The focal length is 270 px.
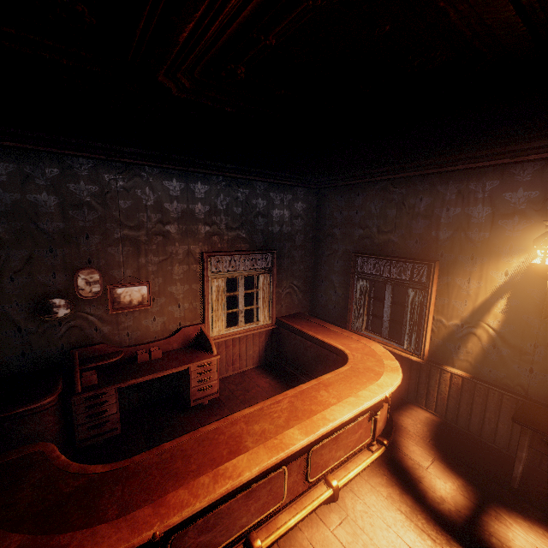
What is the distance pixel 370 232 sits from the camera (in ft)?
16.7

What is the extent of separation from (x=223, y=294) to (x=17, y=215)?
3.03 metres

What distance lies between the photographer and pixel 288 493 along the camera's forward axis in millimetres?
2650

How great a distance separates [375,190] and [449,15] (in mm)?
3753

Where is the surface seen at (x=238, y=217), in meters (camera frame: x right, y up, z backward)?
(-0.65, 1.03, -5.05)

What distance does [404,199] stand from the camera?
14.9ft

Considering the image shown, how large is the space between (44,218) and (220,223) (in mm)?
2410

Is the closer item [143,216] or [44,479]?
[44,479]

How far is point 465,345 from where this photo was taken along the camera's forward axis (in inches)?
157

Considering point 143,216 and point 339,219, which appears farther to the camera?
point 339,219

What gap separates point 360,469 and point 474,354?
228cm

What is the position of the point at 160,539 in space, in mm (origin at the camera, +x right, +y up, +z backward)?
(-790, -1845, -1907)

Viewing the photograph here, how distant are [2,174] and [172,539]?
4.08 metres

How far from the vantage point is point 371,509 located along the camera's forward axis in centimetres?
289

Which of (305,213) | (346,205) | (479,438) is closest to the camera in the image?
(479,438)

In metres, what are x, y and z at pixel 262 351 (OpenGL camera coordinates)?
(-0.25, -1.64, -5.82)

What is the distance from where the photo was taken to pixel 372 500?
9.82 ft

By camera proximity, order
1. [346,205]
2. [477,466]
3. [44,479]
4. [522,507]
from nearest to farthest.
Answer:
[44,479] < [522,507] < [477,466] < [346,205]

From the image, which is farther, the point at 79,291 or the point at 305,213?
the point at 305,213

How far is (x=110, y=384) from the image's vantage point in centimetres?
356

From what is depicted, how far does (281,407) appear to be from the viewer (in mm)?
3012

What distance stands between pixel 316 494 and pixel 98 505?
6.78 feet

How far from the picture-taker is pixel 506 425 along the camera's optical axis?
364cm
